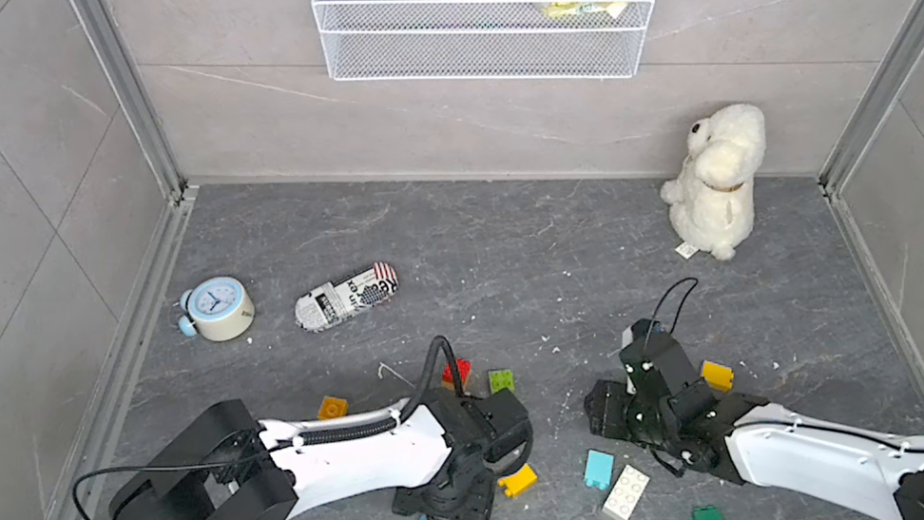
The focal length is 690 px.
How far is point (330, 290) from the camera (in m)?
1.034
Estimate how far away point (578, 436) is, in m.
0.931
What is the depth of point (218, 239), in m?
1.156
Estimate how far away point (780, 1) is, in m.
1.011
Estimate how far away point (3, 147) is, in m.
0.826
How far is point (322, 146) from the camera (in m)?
1.215
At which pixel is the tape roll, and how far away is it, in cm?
(220, 310), 101.0 cm
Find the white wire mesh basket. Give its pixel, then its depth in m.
(530, 14), 0.918 m
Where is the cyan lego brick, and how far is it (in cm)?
(600, 466), 89.2 cm
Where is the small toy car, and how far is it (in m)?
(330, 304), 1.026 m
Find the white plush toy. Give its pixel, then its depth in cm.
(712, 200), 106.6 cm
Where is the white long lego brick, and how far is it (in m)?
(622, 502), 0.855 m
